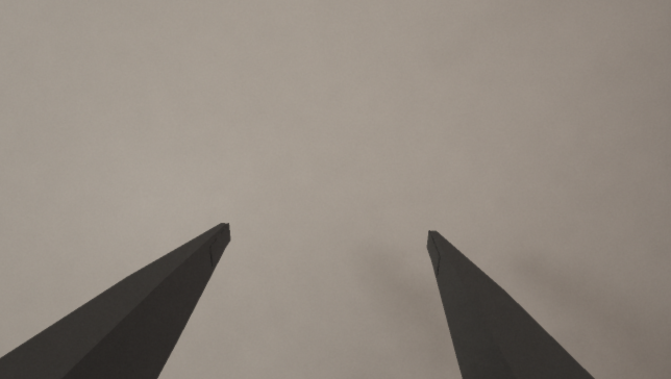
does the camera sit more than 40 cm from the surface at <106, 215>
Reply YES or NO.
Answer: NO
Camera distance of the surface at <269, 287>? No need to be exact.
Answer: approx. 22 cm
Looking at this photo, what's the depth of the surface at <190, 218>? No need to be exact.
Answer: approx. 23 cm
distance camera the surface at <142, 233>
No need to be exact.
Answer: approx. 24 cm
